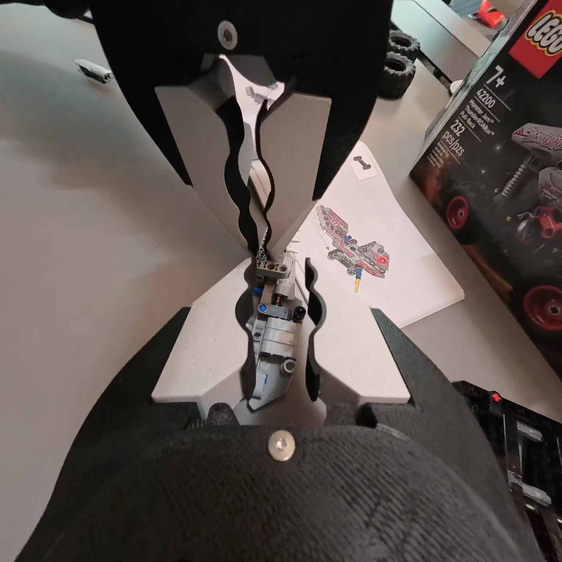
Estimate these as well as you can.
Can you tell if the open instruction booklet @ 395,212 is more than 42 cm away from the camera? Answer yes or no.
no
Which of the white table @ 75,212 or the grey Lego assembly @ 275,332 is the shorter distance from the camera?
the grey Lego assembly
From where the camera stands, is pixel 56,22 or the Lego box @ 501,183 closer?
the Lego box @ 501,183
Is it pixel 240,237 or pixel 479,229 that's farther from the camera?
pixel 479,229
pixel 2,134 or pixel 431,36 nearer to camera
pixel 2,134
Pixel 535,7 — depth? Report lengths in cm.
approx. 13.7 cm
Between the white table @ 75,212 and pixel 479,229, what's the distance? Report lengths in cm.
approx. 33.1 cm
